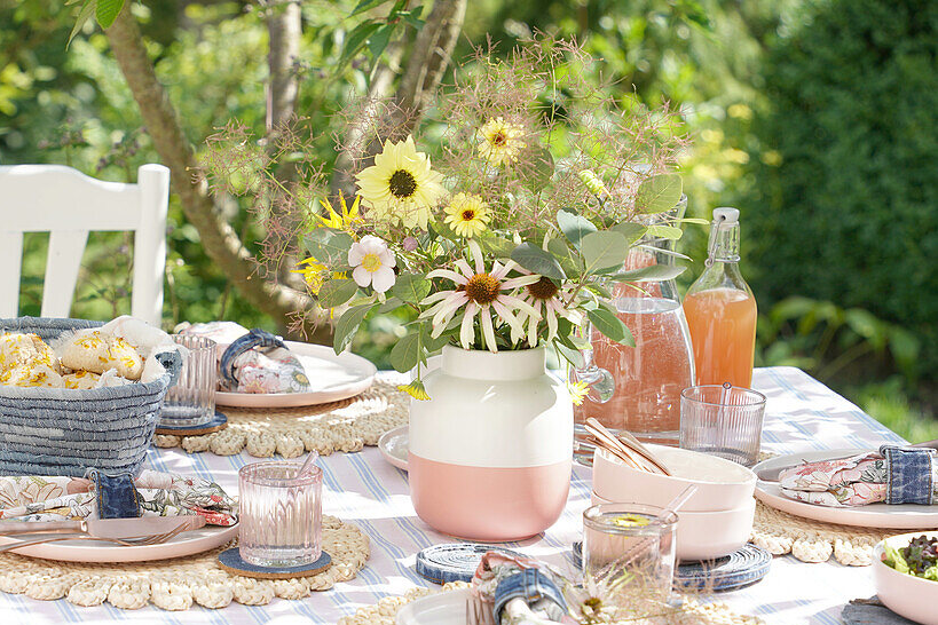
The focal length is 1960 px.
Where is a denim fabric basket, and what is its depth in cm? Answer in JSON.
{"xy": [44, 416], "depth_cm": 198.0}
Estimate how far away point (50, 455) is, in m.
2.004
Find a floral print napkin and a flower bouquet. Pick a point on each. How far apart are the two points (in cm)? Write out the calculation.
Floral print napkin: pixel (81, 498), depth ≈ 192.9 cm
Flower bouquet: pixel (495, 215), depth ≈ 185.3 cm
Offset in the image plane ≈ 48.2 cm
Depth offset = 192.9 − 185.3 = 7.6 cm
Straight-line distance = √(offset in the image plane² + depth offset²) = √(48.2² + 7.6²) = 48.8 cm
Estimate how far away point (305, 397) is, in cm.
236.8
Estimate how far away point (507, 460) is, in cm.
188.5
